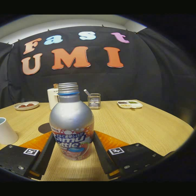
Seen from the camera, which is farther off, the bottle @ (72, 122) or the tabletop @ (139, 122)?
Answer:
The tabletop
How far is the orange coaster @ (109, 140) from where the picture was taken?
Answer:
11 cm
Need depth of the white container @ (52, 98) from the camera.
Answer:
46 cm
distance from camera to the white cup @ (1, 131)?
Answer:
12 cm
